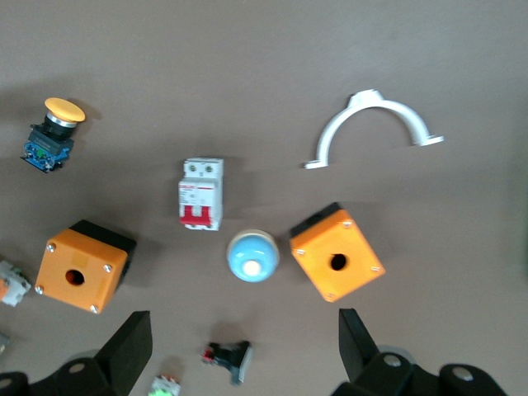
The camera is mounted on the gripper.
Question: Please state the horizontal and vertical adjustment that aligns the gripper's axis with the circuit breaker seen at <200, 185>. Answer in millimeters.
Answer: 54mm to the left, 55mm up.

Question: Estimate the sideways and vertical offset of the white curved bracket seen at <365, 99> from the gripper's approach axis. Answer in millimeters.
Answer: 121mm to the right, 146mm up.

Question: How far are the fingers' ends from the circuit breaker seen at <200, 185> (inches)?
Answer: 7.3in.

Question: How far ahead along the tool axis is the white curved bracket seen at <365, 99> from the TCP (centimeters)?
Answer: 19.8cm.

